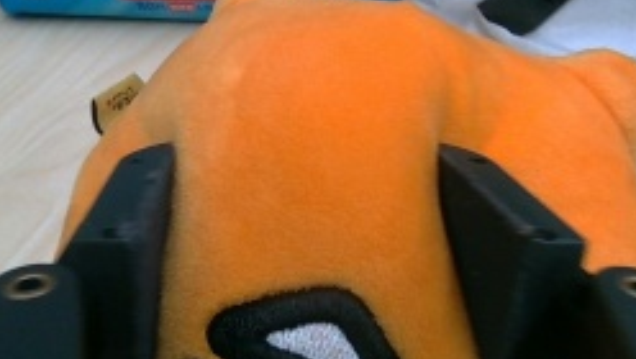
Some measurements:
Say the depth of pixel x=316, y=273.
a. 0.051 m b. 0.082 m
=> b. 0.082 m
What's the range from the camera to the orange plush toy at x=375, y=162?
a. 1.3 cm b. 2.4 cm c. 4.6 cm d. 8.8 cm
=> d. 8.8 cm
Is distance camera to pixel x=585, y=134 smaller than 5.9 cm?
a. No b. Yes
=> a. No
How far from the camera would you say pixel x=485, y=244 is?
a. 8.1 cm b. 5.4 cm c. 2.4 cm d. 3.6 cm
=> a. 8.1 cm
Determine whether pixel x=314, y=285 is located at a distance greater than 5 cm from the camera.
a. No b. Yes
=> b. Yes
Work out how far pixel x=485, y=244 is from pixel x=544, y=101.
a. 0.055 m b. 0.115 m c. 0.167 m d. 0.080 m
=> a. 0.055 m
